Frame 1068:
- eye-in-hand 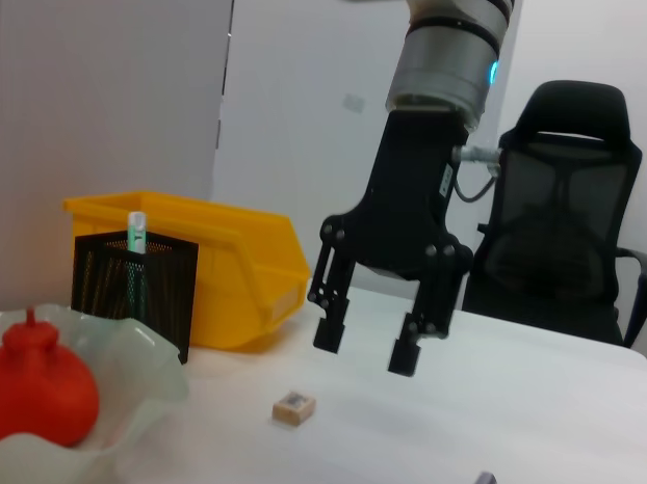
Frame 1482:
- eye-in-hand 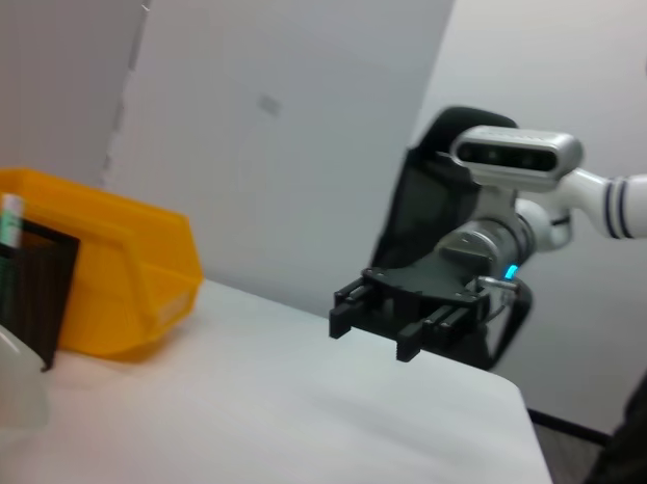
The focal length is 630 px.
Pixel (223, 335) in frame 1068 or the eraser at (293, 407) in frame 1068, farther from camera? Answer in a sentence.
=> I think pixel (223, 335) in frame 1068.
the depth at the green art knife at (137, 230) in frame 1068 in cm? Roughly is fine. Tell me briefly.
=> About 53 cm.
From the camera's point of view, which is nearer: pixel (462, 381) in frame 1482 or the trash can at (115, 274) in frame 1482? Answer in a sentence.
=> The trash can at (115, 274) in frame 1482 sits closer.
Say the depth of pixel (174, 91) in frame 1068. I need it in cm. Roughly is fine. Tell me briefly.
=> 82 cm or so.
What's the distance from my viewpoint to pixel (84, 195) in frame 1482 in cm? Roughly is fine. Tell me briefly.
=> 64 cm, roughly.
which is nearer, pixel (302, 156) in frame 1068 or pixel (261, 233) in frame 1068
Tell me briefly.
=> pixel (261, 233) in frame 1068
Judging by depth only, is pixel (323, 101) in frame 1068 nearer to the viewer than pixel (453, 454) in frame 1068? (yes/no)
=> no
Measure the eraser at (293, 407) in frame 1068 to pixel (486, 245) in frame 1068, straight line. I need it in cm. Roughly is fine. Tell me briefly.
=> roughly 195 cm
